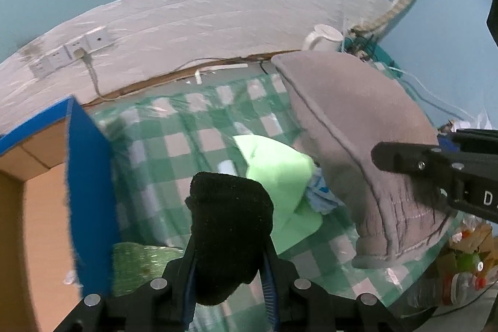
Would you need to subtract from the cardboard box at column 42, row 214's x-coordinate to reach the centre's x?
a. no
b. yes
a
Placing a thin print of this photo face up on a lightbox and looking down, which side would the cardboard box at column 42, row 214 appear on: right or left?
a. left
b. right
a
